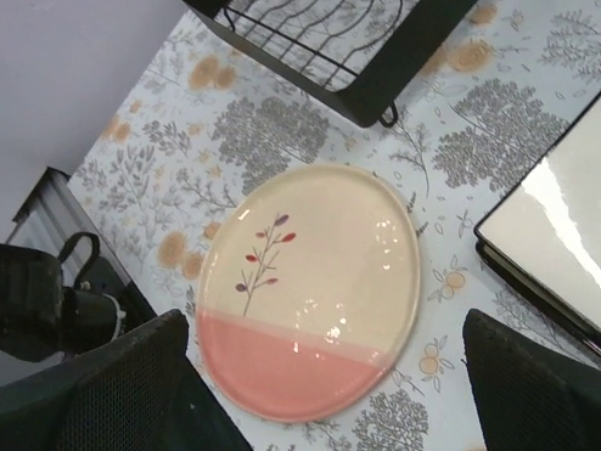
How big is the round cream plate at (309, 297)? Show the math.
True size ≈ 20.9 cm
Edges: (308, 167), (308, 420)
Apparent size = 420 − 167 = 253 px
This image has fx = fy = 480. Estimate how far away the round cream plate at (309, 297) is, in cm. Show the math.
Depth = focal length × true size / apparent size = 480 × 20.9 / 253 = 39.7 cm
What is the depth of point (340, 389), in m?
0.341
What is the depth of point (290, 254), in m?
0.402
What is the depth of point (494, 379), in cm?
11.9
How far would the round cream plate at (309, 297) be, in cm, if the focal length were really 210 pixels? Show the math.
Depth = focal length × true size / apparent size = 210 × 20.9 / 253 = 17.3 cm
